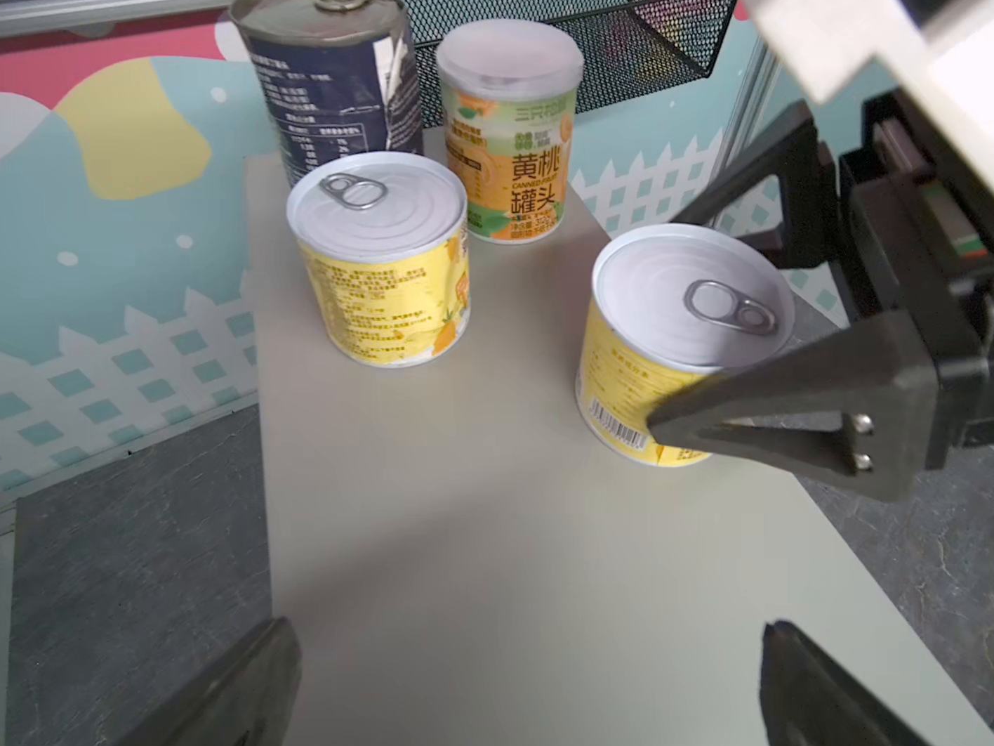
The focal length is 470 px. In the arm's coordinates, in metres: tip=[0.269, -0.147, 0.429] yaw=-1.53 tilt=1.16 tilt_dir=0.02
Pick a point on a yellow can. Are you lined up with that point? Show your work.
Yellow can: at (509, 66)
Spot straight below the gripper: (514, 709)
Offset right in the image ≈ -0.004 m
Offset up in the image ≈ 0.233 m
Image right, in the arm's axes = (cos(yaw), sin(yaw)) = (cos(-1.53), sin(-1.53)) = (0.041, -0.999)
Image up, in the arm's axes = (-sin(yaw), cos(yaw)) = (0.999, 0.041)
Move = offset right × image right + offset up × image up = -0.004 × (0.041, -0.999) + 0.233 × (0.999, 0.041) = (0.233, 0.014) m
New position = tip + move = (0.269, -0.147) + (0.233, 0.014) = (0.502, -0.133) m
Distance to move = √(0.233² + 0.014²) = 0.233 m
Lined up (within 0.02 m)? 0.233 ≥ 0.02, so no
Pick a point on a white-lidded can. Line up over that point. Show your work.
White-lidded can: at (692, 300)
Spot straight below the gripper: (514, 709)
Offset right in the image ≈ 0.066 m
Offset up in the image ≈ 0.112 m
Image right, in the arm's axes = (cos(yaw), sin(yaw)) = (cos(-1.53), sin(-1.53)) = (0.041, -0.999)
Image up, in the arm's axes = (-sin(yaw), cos(yaw)) = (0.999, 0.041)
Move = offset right × image right + offset up × image up = 0.066 × (0.041, -0.999) + 0.112 × (0.999, 0.041) = (0.115, -0.061) m
New position = tip + move = (0.269, -0.147) + (0.115, -0.061) = (0.384, -0.208) m
Distance to move = √(0.115² + (-0.061)²) = 0.130 m
Lined up before moving (within 0.02 m)? 0.130 ≥ 0.02, so no
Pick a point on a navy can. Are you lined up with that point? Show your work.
Navy can: at (327, 36)
Spot straight below the gripper: (514, 709)
Offset right in the image ≈ -0.079 m
Offset up in the image ≈ 0.201 m
Image right, in the arm's axes = (cos(yaw), sin(yaw)) = (cos(-1.53), sin(-1.53)) = (0.041, -0.999)
Image up, in the arm's axes = (-sin(yaw), cos(yaw)) = (0.999, 0.041)
Move = offset right × image right + offset up × image up = -0.079 × (0.041, -0.999) + 0.201 × (0.999, 0.041) = (0.198, 0.087) m
New position = tip + move = (0.269, -0.147) + (0.198, 0.087) = (0.467, -0.060) m
Distance to move = √(0.198² + 0.087²) = 0.216 m
Lined up (within 0.02 m)? 0.216 ≥ 0.02, so no
